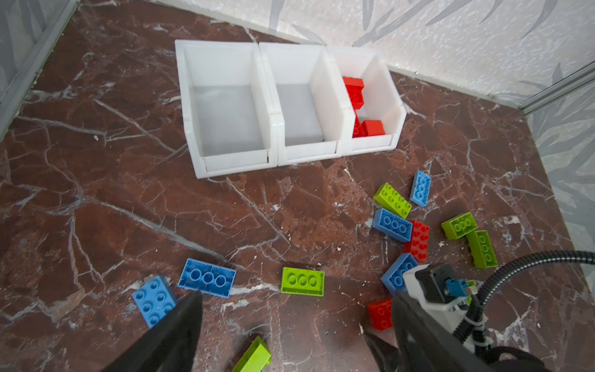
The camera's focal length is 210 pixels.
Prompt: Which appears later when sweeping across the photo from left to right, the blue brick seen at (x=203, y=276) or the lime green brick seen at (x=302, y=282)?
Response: the lime green brick

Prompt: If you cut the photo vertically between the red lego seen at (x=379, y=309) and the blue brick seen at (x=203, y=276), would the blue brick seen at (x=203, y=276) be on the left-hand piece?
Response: yes

